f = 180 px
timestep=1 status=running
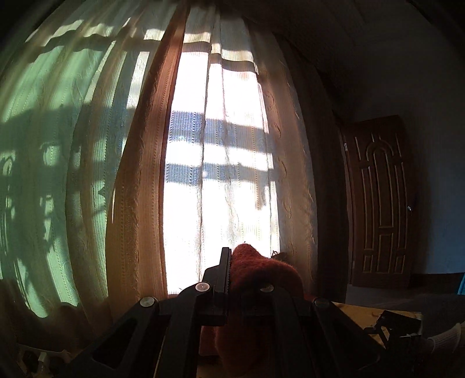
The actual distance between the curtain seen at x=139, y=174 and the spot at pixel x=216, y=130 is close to 33.3 cm.
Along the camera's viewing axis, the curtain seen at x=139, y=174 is 37.5 cm out.
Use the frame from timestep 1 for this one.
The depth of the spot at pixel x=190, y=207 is 51.1 cm.
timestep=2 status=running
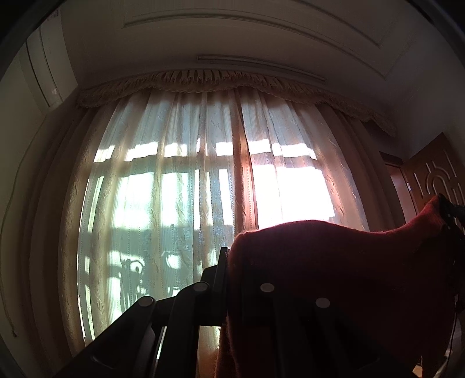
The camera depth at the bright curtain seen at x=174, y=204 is 77.0 cm.
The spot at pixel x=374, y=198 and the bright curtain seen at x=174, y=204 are 112.3 cm apart.
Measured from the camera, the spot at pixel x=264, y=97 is 108.3 cm away.
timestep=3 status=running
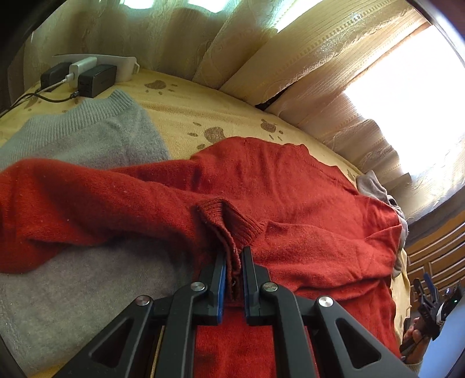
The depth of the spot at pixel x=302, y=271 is 16.3 cm.
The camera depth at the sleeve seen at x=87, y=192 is 7.8 cm.
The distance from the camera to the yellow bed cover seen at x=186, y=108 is 24.2 cm.
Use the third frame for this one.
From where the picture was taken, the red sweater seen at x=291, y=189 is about 24.1 cm away.
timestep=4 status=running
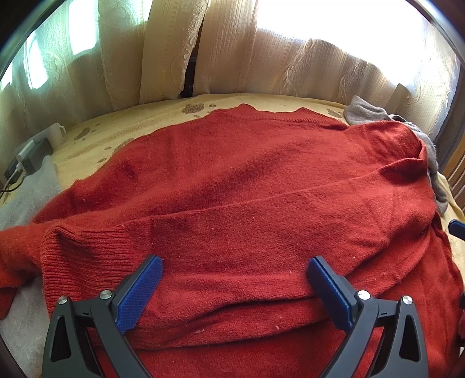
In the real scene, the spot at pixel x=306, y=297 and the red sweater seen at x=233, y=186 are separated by 10.0 cm, point to point.
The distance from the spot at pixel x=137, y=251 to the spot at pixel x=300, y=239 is 10.8 cm.
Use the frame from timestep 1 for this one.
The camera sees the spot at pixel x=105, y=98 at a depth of 35.7 cm.
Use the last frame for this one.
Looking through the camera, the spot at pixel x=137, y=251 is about 9.6 cm away.
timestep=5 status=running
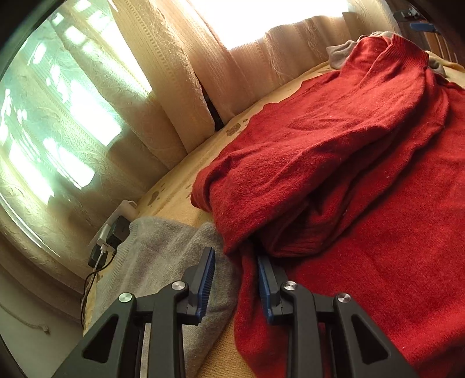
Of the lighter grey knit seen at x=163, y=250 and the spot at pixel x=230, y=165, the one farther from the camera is the lighter grey knit seen at x=163, y=250.
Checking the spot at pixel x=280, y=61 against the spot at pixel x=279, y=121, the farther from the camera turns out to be the spot at pixel x=280, y=61.
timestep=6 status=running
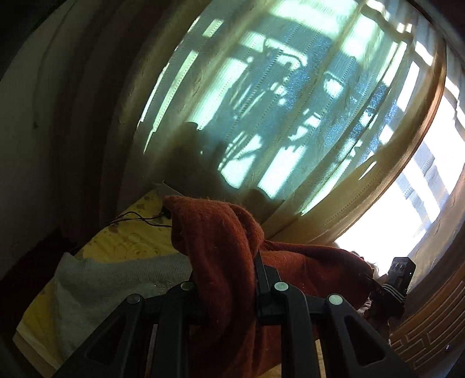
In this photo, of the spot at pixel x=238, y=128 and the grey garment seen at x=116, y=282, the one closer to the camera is the grey garment seen at x=116, y=282.
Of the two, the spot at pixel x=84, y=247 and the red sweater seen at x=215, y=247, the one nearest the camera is the red sweater seen at x=215, y=247.
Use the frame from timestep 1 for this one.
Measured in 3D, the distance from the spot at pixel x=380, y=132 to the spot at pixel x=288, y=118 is 146.4 cm.
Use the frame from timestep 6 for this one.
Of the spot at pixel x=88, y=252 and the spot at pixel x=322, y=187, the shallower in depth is the spot at pixel x=88, y=252.
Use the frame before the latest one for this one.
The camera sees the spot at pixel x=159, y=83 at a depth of 26.7 cm.
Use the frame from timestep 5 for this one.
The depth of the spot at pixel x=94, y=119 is 29.0 cm.
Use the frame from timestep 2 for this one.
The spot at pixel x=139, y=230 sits 66.3 cm from the camera.
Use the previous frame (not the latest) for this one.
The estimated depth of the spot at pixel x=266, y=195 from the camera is 10.1 cm.
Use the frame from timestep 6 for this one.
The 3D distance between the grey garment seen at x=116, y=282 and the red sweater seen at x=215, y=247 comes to 30.2 cm.
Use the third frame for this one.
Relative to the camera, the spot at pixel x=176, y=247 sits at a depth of 12.1 cm.
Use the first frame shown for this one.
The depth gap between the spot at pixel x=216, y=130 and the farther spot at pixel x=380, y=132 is 71.8 cm.
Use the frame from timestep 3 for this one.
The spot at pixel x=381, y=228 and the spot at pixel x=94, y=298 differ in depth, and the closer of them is the spot at pixel x=94, y=298.
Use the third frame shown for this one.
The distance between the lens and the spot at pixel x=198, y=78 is 28.8 cm.
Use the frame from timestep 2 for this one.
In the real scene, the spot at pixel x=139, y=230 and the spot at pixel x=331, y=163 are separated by 106.8 cm, point to point.
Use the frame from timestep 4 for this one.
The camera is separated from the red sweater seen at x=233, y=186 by 14.6 cm.
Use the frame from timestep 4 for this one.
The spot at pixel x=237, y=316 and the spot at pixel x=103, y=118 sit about 39.2 cm from each other.
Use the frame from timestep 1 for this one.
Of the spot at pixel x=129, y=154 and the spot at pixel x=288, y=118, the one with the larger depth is the spot at pixel x=288, y=118.
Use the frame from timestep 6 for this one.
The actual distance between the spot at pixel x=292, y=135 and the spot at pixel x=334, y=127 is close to 13.9 cm.
